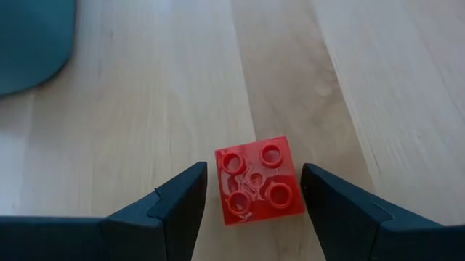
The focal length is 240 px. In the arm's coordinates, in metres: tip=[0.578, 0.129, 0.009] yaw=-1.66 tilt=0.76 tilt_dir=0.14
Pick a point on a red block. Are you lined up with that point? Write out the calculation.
Red block: pixel (260, 196)
Going straight down, the gripper lands at: (256, 173)
Offset right in the picture: about 0.002 m
Offset up in the picture: about -0.012 m
Picture right, in the arm's axes = (cos(yaw), sin(yaw)) = (cos(-1.66), sin(-1.66)) = (-0.089, -0.996)
Picture up, in the arm's axes = (-sin(yaw), cos(yaw)) = (0.996, -0.089)
Move = offset right * picture right + offset up * picture up = 0.002 * (-0.089, -0.996) + (-0.012) * (0.996, -0.089) = (-0.012, -0.001) m
New position = tip + move = (0.578, 0.129) + (-0.012, -0.001) = (0.566, 0.128) m
Length of the move = sqrt((-0.012)^2 + (-0.001)^2) = 0.012 m
Lined up (within 0.02 m)? 0.012 < 0.02, so yes
